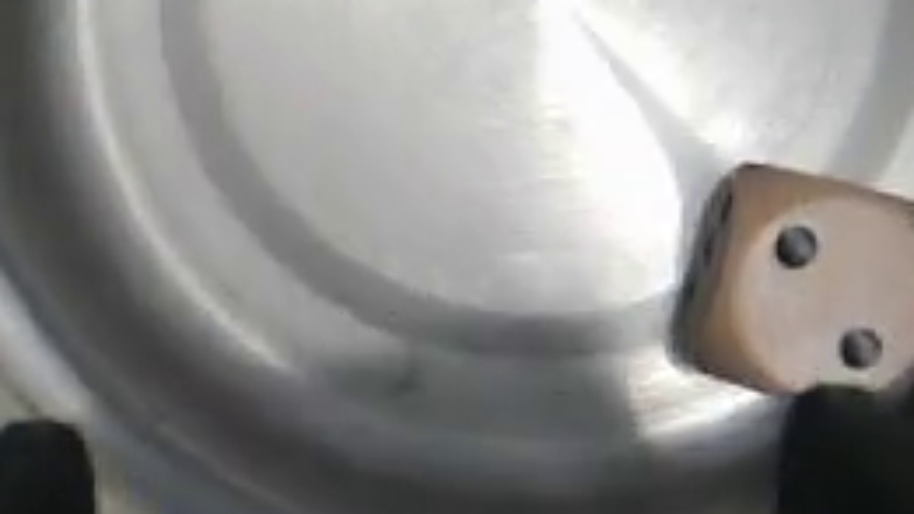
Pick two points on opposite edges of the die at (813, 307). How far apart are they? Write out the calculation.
Physical size ≈ 2.8 cm
Opposite edges: (792, 392), (844, 185)
Apparent size = √((844 − 792)² + (392 − 185)²) = 213 px
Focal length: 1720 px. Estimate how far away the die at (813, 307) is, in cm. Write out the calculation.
Distance from the camera = focal length × physical size / apparent size = 1720 × 2.8 / 213 = 22.6 cm
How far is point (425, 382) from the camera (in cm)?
25.6
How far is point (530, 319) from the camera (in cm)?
25.6
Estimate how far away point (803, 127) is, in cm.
25.5
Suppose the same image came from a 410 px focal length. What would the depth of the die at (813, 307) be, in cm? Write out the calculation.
Distance from the camera = focal length × physical size / apparent size = 410 × 2.8 / 213 = 5.4 cm
